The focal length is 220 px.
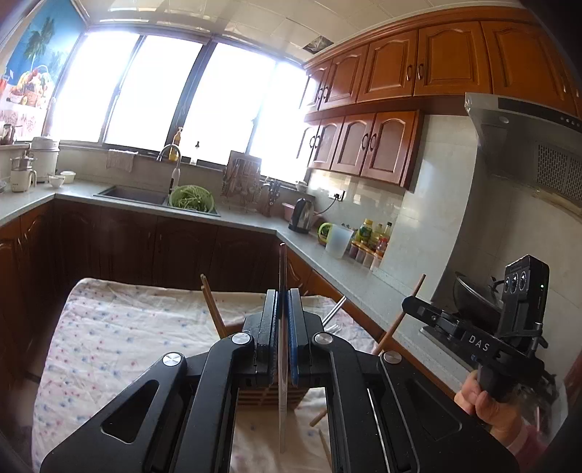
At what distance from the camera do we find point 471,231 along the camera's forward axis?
28.84 inches

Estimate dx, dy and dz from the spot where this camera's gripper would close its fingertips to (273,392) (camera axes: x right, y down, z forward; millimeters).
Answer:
(-10, 198, 152)

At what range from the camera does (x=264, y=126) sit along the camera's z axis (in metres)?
1.867

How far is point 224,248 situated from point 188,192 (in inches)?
19.00

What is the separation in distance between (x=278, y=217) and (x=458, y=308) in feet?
4.748

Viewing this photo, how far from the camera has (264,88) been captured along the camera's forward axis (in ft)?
5.690

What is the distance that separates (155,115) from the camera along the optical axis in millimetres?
1463

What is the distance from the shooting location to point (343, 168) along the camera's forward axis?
4.358 ft

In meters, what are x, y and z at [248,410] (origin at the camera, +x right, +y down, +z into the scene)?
(-0.052, 0.283, 0.289)

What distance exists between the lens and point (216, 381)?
0.058 meters

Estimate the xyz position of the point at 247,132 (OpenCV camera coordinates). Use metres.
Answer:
(-0.288, -0.945, 1.825)

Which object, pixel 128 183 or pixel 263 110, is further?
pixel 263 110

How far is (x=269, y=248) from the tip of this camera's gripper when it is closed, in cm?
129.7

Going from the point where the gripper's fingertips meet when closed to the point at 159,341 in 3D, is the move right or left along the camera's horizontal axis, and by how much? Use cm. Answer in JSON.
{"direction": "left", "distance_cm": 24.3}

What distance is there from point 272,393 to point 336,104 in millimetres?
1538

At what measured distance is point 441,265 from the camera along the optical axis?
0.747 m

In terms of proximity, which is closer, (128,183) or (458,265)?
(458,265)

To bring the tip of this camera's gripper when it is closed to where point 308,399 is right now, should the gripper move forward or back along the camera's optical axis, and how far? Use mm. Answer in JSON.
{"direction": "forward", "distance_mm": 217}

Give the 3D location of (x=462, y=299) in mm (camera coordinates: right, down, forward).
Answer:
(626, 210, 559)

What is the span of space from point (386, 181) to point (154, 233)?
1259mm

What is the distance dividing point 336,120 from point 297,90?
2.369 feet

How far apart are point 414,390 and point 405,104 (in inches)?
48.30

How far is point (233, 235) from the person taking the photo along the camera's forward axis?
130.5cm

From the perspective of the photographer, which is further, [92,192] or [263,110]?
[263,110]

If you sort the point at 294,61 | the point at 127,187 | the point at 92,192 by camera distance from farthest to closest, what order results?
the point at 294,61 > the point at 127,187 > the point at 92,192

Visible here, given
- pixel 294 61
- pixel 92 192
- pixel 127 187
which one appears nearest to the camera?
pixel 92 192

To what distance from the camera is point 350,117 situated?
1294mm
